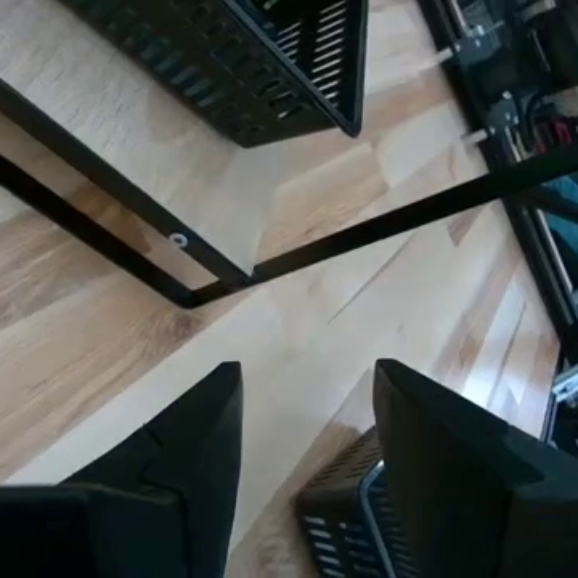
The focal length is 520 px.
[INFO] claw alignment to the black basket near column 260, row 65 (millimeters; positive means right and up): [-10, +70]
[INFO] forward distance from the gripper tips along the approach axis to the black basket near column 260, row 65 (millimeters): 114
